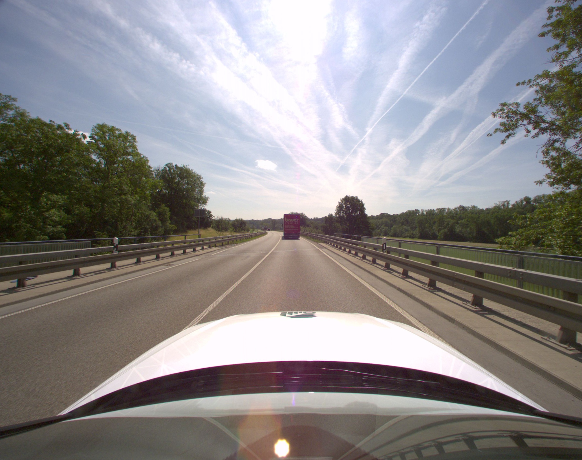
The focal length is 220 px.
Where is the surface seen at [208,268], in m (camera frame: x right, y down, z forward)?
(-3.56, 1.59, 8.94)

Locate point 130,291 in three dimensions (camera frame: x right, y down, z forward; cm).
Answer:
(-420, 158, 556)

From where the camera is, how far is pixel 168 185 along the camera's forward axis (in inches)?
2461

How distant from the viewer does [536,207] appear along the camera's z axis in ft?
53.9

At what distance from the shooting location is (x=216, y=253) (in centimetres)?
1444

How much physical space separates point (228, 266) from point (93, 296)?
4446 millimetres

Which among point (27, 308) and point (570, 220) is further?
point (570, 220)

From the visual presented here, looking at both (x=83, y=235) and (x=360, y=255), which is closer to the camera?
(x=360, y=255)

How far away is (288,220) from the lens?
33.6m

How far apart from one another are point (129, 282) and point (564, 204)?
73.9ft

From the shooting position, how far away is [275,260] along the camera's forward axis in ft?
35.9

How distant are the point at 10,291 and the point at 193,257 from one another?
775cm

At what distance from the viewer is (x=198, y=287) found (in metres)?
5.85

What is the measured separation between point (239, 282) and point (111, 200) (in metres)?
34.3

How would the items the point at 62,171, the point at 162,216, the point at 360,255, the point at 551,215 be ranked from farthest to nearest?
the point at 162,216, the point at 62,171, the point at 551,215, the point at 360,255

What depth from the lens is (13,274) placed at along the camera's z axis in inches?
198

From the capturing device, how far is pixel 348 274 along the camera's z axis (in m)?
7.29

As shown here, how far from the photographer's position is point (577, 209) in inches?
517

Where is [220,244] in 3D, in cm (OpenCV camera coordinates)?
(-705, 153, 2071)

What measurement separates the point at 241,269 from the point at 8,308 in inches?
220

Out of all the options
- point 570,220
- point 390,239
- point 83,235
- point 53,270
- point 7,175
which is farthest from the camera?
point 83,235

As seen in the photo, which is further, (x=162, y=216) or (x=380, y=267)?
(x=162, y=216)

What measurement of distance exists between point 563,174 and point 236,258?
17.5 m
